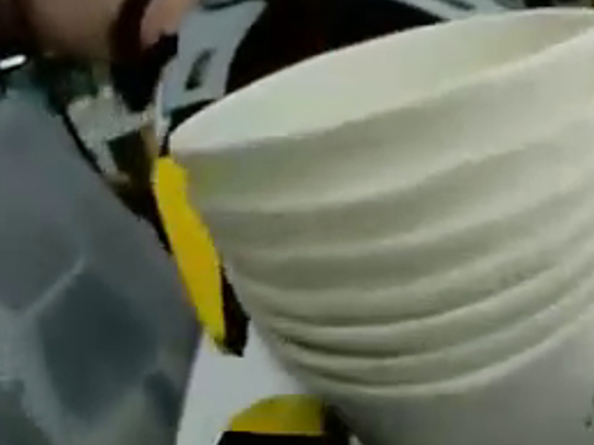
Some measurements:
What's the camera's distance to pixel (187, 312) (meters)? Looks like 0.274 m.
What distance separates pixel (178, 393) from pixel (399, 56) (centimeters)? About 18.8 cm.
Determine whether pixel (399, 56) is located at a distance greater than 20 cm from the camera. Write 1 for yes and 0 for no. 0
